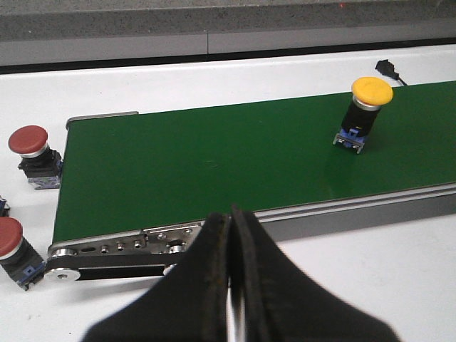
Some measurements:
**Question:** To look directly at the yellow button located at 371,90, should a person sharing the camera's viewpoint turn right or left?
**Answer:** Right.

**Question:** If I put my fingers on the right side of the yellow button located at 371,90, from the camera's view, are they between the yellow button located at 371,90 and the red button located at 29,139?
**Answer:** No.

